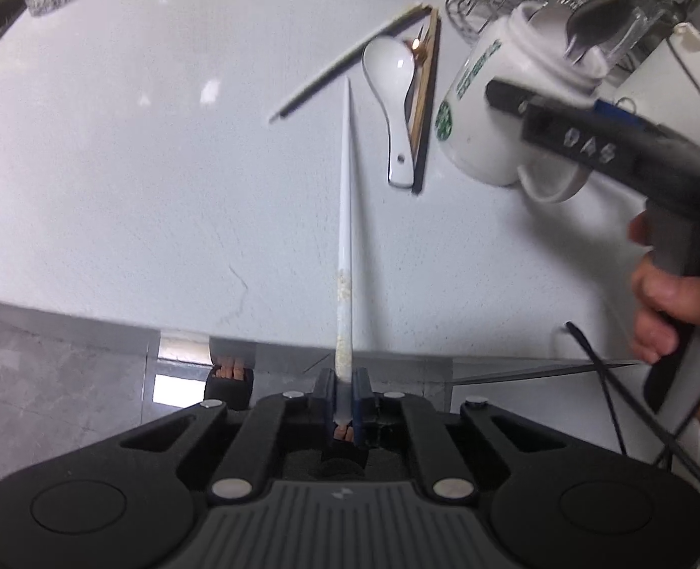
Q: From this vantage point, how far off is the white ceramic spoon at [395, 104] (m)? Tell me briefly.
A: Somewhere near 0.266 meters.
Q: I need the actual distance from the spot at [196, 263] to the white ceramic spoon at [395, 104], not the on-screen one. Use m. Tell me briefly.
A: Straight line: 0.186 meters.
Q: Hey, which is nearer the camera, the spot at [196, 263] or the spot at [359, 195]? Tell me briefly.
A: Going with the spot at [196, 263].
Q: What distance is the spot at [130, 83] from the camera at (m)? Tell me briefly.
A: Depth: 0.232 meters.
